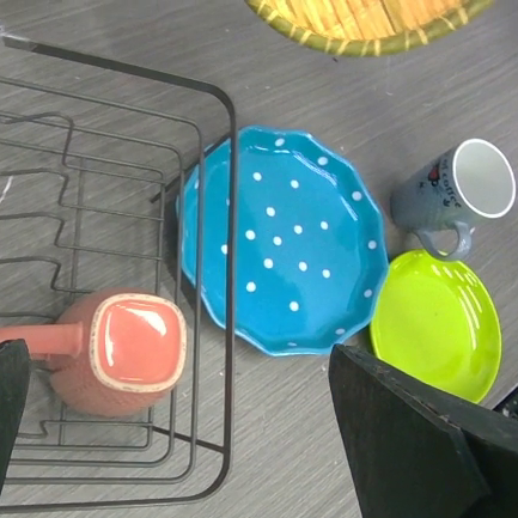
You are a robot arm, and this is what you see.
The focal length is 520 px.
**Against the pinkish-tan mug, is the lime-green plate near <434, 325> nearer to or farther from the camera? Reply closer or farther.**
farther

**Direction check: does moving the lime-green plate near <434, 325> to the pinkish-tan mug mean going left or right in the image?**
left

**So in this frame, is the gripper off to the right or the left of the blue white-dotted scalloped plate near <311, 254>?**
left

